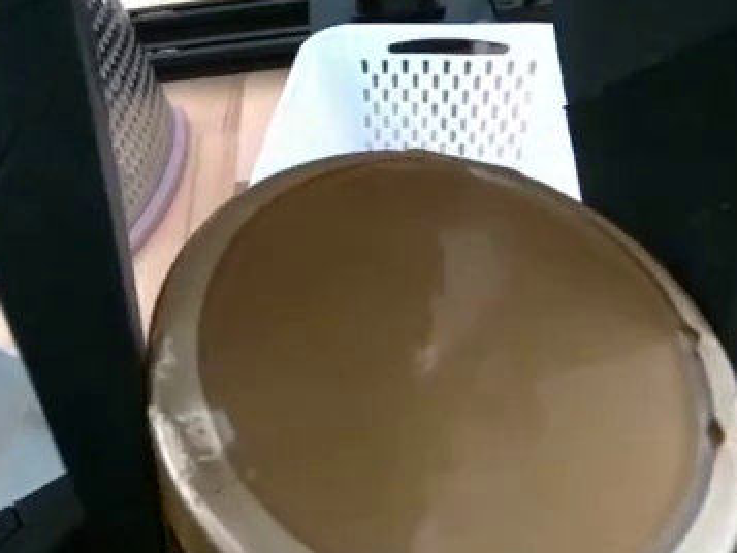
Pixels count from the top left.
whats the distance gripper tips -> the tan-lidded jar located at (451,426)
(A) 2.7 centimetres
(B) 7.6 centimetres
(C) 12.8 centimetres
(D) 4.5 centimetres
(D)
